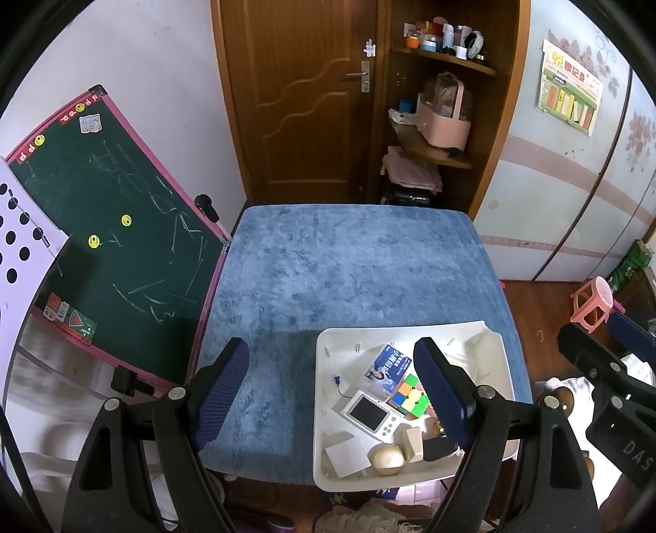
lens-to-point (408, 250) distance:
0.558m.
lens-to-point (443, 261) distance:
0.537m.
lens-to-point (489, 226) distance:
0.959m.
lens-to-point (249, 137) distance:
1.286m.
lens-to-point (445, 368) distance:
0.085m.
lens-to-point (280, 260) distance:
0.544m.
